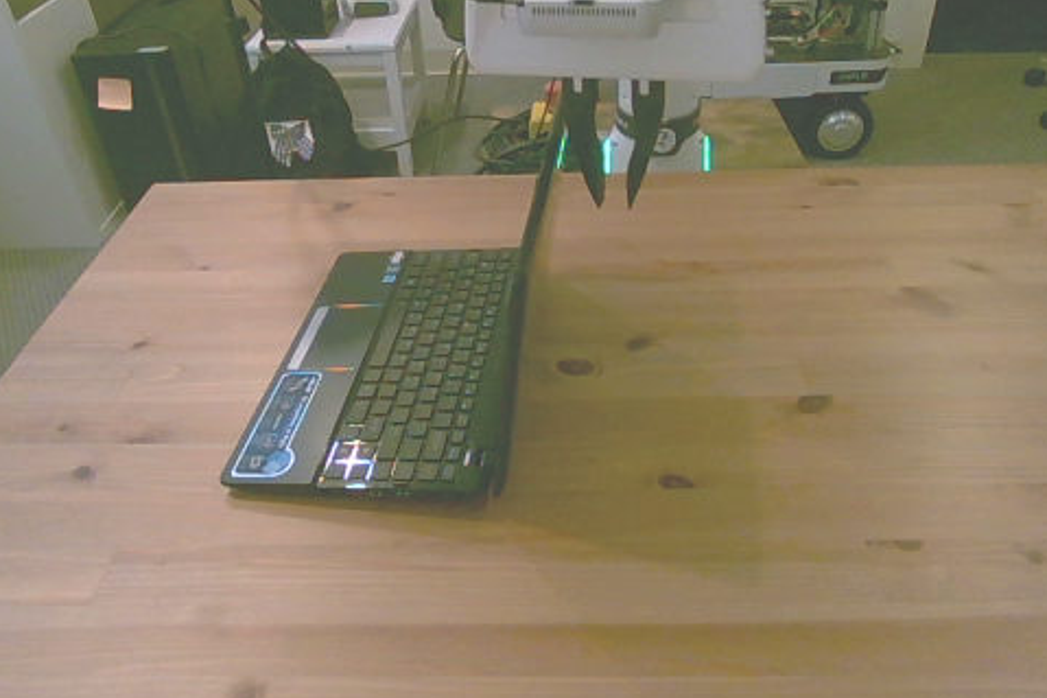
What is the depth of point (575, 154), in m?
0.610
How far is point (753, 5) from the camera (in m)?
0.522
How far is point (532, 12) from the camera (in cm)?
56.7
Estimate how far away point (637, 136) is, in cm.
59.0
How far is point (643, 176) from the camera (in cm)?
60.2
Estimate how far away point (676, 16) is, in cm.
53.8
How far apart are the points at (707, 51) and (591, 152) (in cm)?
11.0
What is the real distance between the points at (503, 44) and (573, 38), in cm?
4.9
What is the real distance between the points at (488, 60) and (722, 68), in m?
0.158
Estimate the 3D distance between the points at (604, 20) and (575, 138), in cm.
8.8
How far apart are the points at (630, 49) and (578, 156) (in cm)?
9.0
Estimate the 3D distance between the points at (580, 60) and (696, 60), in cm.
7.6
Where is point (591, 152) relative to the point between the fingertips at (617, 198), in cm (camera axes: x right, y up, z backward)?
-2.1, 3.1, 2.3
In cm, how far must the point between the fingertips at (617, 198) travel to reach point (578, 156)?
4.5
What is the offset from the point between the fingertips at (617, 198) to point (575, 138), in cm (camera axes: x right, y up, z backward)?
-3.2, 4.0, 2.4
